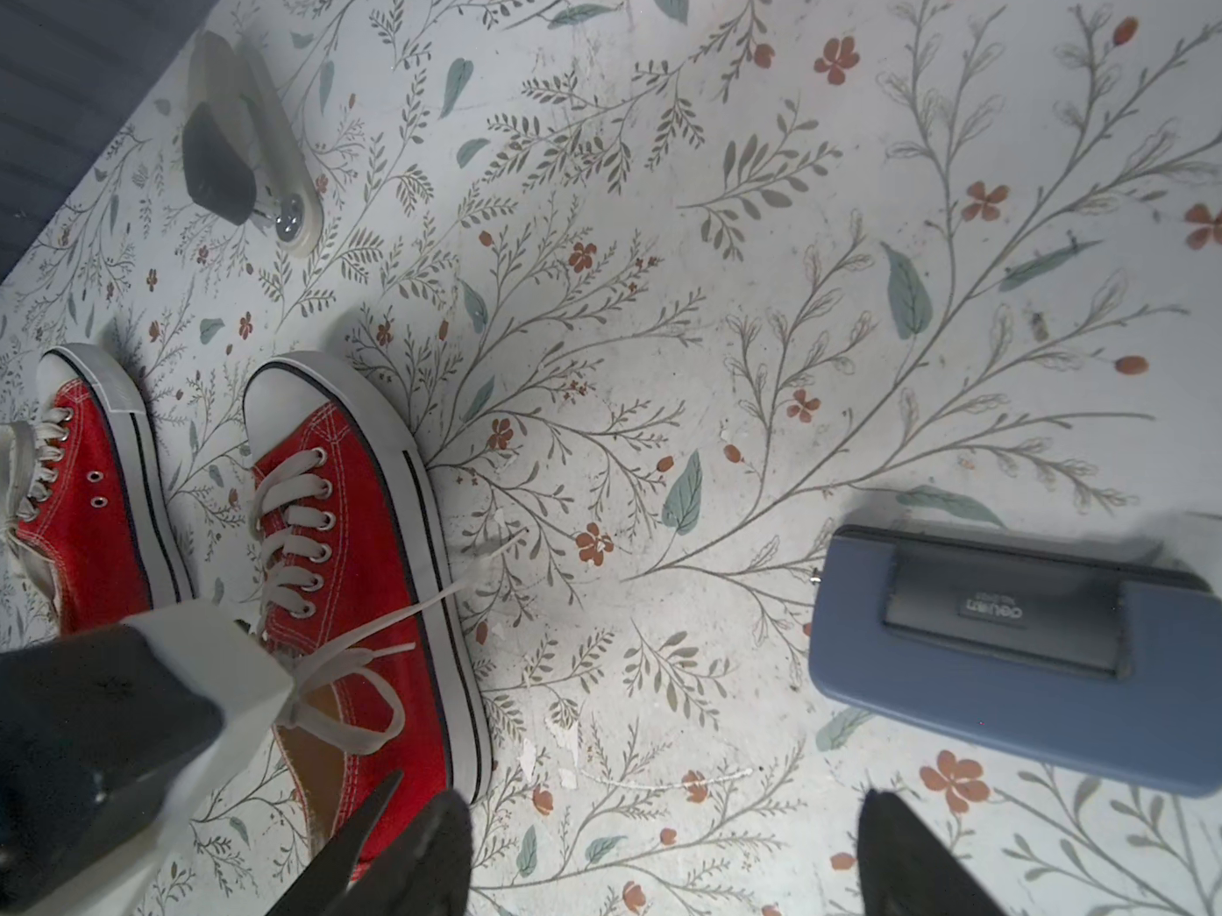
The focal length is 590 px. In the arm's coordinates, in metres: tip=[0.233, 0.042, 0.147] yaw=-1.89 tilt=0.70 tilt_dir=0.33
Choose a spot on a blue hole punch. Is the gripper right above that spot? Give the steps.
Blue hole punch: pixel (1023, 669)
Going straight down, the gripper lands at: (843, 667)
Offset right in the picture ≈ 0.054 m
Offset up in the picture ≈ 0.014 m
Picture right, in the arm's axes = (cos(yaw), sin(yaw)) = (cos(-1.89), sin(-1.89)) = (-0.314, -0.949)
Picture up, in the arm's axes = (-sin(yaw), cos(yaw)) = (0.949, -0.314)
Move = offset right × picture right + offset up × picture up = 0.054 × (-0.314, -0.949) + 0.014 × (0.949, -0.314) = (-0.004, -0.056) m
New position = tip + move = (0.233, 0.042) + (-0.004, -0.056) = (0.229, -0.014) m
Distance to move = √((-0.004)² + (-0.056)²) = 0.056 m
Lined up (within 0.02 m)? 0.056 ≥ 0.02, so no
